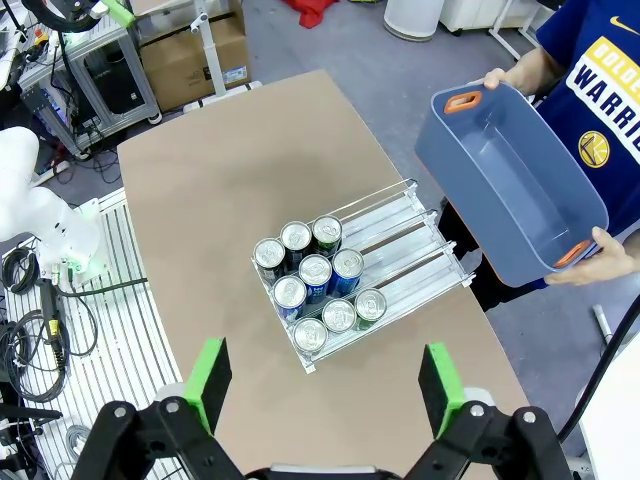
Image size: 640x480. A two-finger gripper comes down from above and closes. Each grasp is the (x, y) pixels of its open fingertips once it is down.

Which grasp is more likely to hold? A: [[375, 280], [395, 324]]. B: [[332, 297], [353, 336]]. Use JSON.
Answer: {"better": "B", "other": "slips"}

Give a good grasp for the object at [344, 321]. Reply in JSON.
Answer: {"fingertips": [[329, 299], [350, 337]]}

